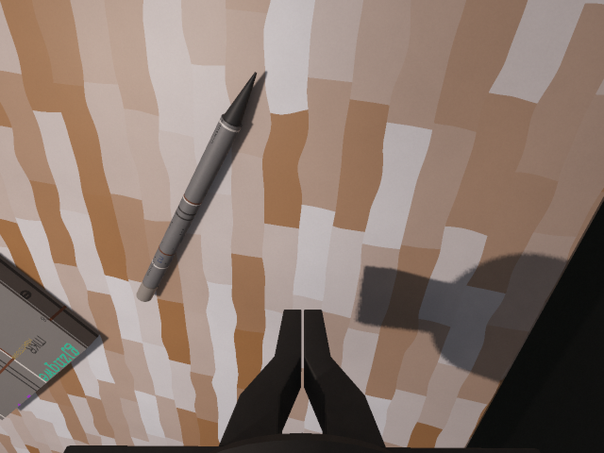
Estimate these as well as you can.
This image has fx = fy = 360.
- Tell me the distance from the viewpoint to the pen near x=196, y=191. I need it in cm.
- Approximately 15.2 centimeters.
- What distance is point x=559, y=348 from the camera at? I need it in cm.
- That's 70.8 centimeters.
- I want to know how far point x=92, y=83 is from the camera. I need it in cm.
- 14.8 centimeters.
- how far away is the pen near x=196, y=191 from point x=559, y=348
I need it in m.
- The distance is about 0.824 meters.
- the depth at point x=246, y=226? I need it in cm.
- About 16.6 centimeters.
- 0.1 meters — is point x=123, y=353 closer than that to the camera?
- no
